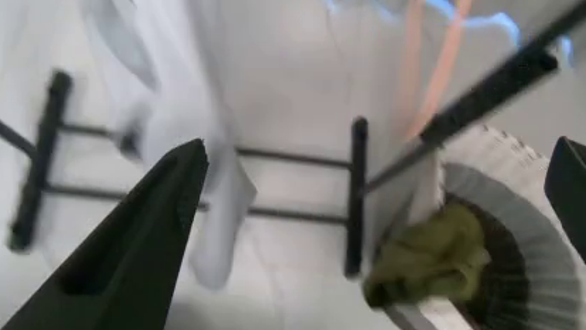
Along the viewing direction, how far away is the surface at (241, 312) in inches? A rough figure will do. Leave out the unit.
42

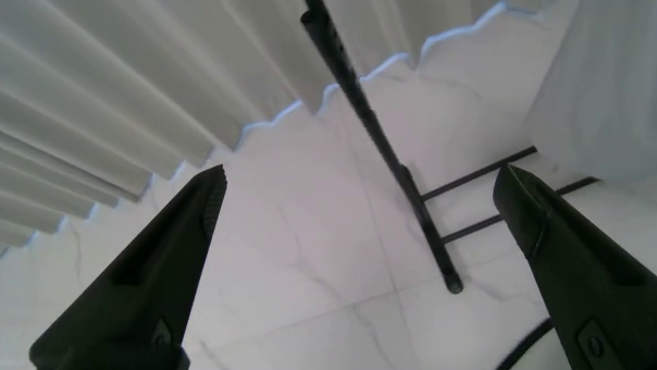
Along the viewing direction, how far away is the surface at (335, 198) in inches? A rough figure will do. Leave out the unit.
46

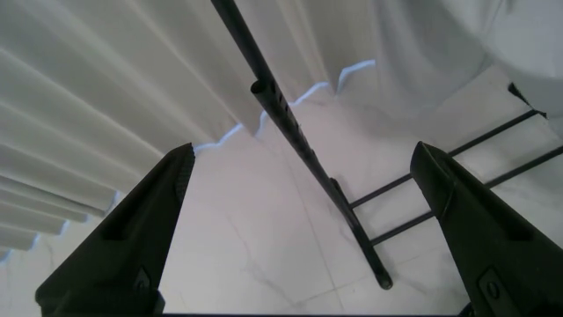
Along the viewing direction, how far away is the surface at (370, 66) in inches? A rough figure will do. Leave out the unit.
50

